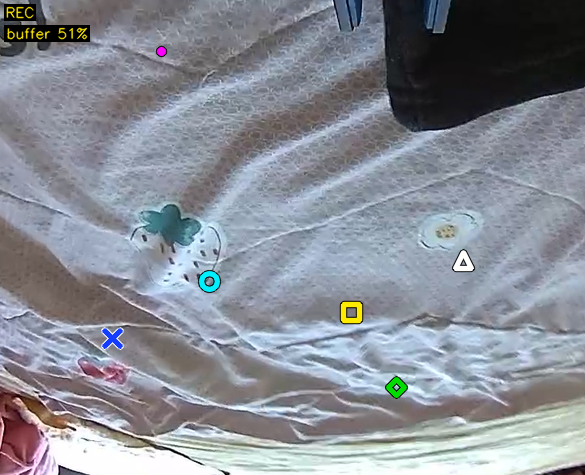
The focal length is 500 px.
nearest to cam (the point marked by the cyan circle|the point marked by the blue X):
point marked by the cyan circle
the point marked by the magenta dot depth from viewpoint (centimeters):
17
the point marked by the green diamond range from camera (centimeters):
44
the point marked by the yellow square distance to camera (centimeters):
32
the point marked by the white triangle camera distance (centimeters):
28
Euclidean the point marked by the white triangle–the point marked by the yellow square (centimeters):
8
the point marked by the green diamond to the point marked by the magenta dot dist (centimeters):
37
